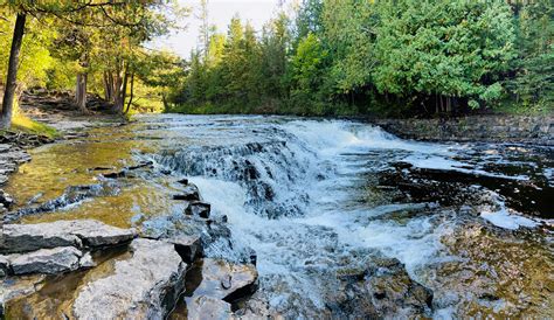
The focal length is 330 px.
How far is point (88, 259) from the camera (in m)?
3.079
